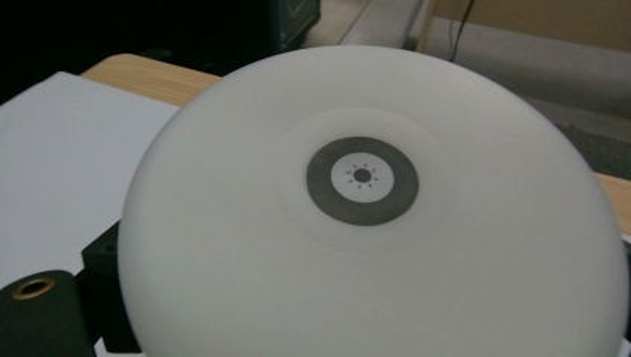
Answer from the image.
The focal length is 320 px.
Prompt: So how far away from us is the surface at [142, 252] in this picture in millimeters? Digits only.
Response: 62

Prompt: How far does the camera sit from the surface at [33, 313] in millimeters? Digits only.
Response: 61

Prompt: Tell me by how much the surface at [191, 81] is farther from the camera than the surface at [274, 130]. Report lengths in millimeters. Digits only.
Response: 334

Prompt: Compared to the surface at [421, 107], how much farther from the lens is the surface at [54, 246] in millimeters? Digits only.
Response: 161

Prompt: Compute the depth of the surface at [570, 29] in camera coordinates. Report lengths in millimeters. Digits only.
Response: 1156

